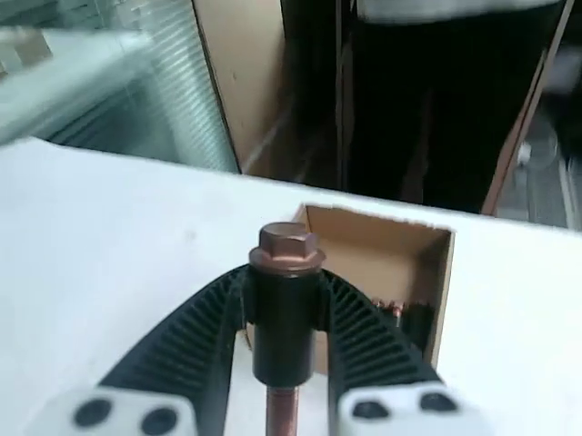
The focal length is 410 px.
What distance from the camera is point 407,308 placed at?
0.362 m

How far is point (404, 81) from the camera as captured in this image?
2.692ft

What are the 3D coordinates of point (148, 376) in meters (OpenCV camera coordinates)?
(-0.031, 0.033, 0.085)

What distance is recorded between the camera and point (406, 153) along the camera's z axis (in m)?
0.980

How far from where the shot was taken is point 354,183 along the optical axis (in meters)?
1.090

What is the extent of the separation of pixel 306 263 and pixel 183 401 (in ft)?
0.185

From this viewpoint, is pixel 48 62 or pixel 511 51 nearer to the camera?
pixel 511 51

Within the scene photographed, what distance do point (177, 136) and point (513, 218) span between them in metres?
1.053

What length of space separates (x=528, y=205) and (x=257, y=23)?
3.389 ft

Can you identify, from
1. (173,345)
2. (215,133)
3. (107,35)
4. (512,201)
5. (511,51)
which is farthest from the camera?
(512,201)

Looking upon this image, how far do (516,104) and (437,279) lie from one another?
1.889 ft

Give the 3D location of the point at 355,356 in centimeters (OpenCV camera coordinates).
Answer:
(1.3, 3.1, 9.3)

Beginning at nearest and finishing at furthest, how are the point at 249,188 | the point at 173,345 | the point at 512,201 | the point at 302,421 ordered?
the point at 173,345 < the point at 302,421 < the point at 249,188 < the point at 512,201

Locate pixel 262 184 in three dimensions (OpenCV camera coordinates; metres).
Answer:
(-0.048, -0.044, 0.533)

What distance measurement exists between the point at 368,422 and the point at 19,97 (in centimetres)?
92.8

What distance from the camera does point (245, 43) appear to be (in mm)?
1163

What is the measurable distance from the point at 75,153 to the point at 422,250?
0.527 metres

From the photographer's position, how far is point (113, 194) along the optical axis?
0.544 metres

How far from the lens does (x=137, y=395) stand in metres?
0.079

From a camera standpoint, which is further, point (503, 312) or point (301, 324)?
point (503, 312)

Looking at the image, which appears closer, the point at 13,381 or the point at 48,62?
the point at 13,381

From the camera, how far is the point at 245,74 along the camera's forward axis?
1.194 m

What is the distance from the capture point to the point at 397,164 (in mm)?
1001
